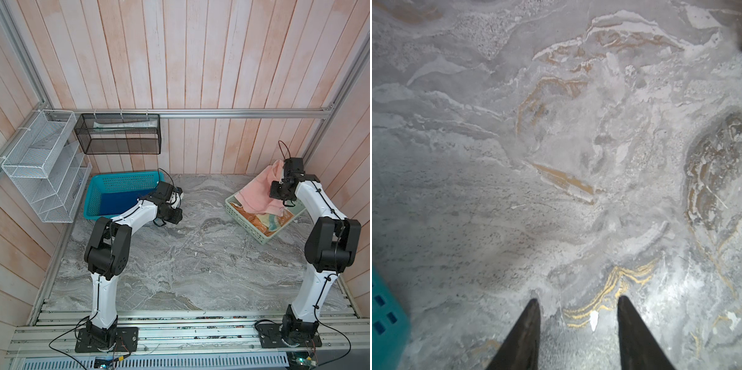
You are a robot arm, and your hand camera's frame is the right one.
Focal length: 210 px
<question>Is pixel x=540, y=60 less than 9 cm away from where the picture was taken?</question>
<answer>No.</answer>
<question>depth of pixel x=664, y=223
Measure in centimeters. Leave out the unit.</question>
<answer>16</answer>
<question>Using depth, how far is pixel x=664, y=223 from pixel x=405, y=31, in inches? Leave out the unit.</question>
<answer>9</answer>
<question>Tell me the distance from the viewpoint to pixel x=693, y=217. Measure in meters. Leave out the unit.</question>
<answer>0.16</answer>
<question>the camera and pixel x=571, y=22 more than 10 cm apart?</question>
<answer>Yes.</answer>
